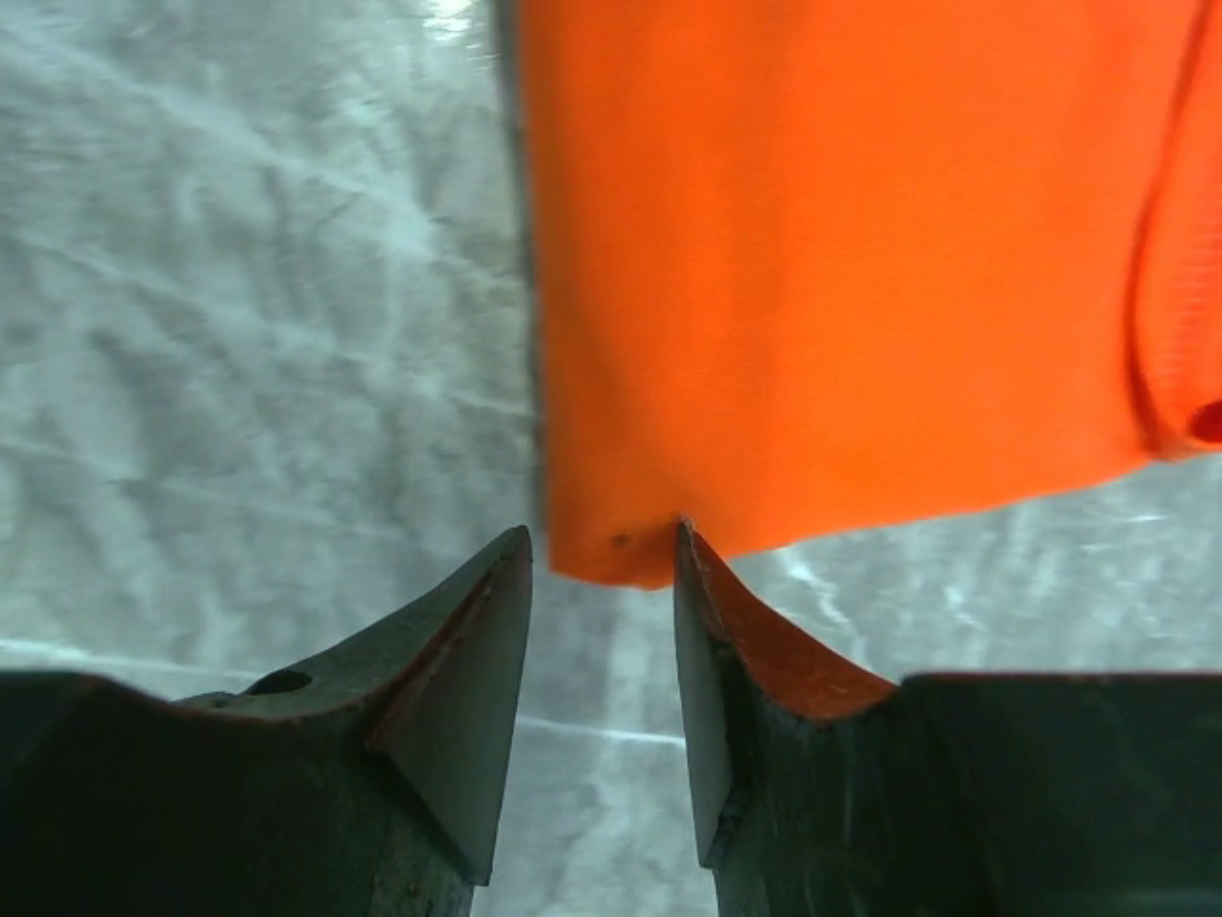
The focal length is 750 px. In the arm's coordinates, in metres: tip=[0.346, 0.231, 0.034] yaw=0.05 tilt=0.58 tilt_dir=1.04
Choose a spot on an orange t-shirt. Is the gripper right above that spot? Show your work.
Orange t-shirt: pixel (881, 258)
Spot straight below the gripper: (575, 509)
Error right in the image ≈ 0.070 m
Error up in the image ≈ 0.052 m
Image right, in the arm's axes = (cos(yaw), sin(yaw)) = (cos(0.05), sin(0.05)) = (0.999, 0.050)
Image up, in the arm's axes = (-sin(yaw), cos(yaw)) = (-0.050, 0.999)
Move = error right × image right + error up × image up = 0.070 × (0.999, 0.050) + 0.052 × (-0.050, 0.999) = (0.067, 0.055) m
Target = tip + move = (0.346, 0.231) + (0.067, 0.055) = (0.413, 0.286) m
Distance to move = √(0.067² + 0.055²) = 0.087 m
Lined up (within 0.02 m)? 0.087 ≥ 0.02, so no
